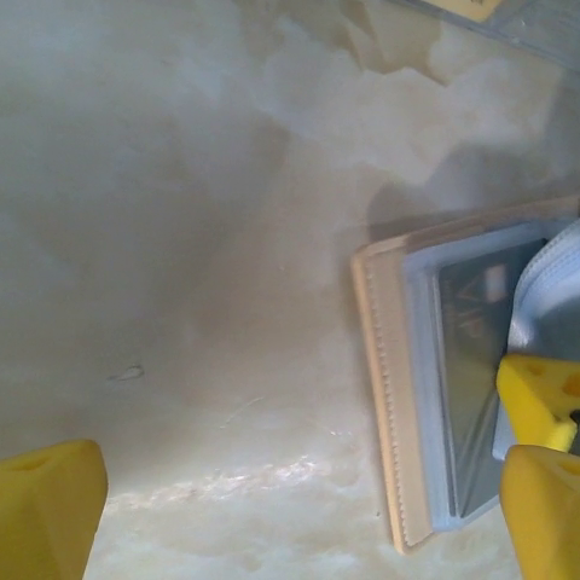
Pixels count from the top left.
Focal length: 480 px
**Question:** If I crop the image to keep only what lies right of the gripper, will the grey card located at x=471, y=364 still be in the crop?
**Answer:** Yes

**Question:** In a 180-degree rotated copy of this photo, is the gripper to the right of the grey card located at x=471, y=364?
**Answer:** Yes

